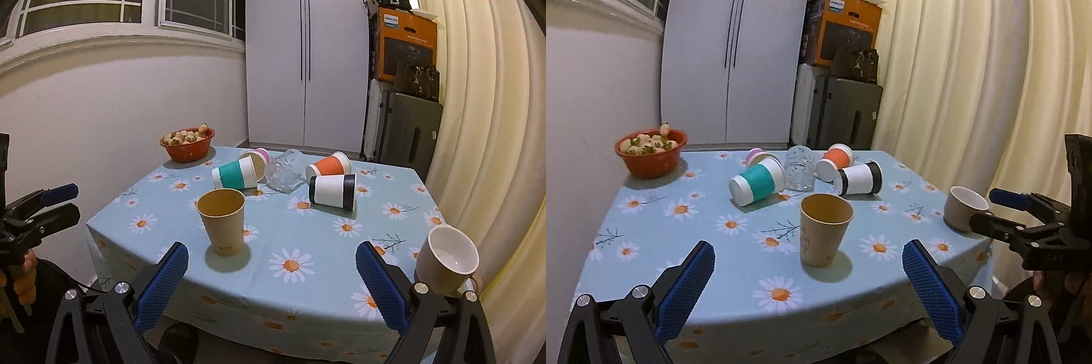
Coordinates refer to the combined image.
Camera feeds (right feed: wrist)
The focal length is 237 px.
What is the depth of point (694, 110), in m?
1.503
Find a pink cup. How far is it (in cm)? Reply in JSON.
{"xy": [758, 155], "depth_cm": 46.3}
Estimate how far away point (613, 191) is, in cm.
76.0
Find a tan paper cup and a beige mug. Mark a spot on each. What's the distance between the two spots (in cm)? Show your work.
Tan paper cup: pixel (825, 229), depth ≈ 27.6 cm
Beige mug: pixel (964, 209), depth ≈ 39.6 cm
Difference across the image ≈ 28.9 cm
Depth difference = 39.6 − 27.6 = 12.0 cm
Distance = √(difference across the image² + depth difference²) = √(28.9² + 12.0²) = 31.3 cm
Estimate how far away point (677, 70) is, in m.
1.320
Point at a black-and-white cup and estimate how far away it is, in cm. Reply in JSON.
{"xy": [859, 179], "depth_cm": 48.4}
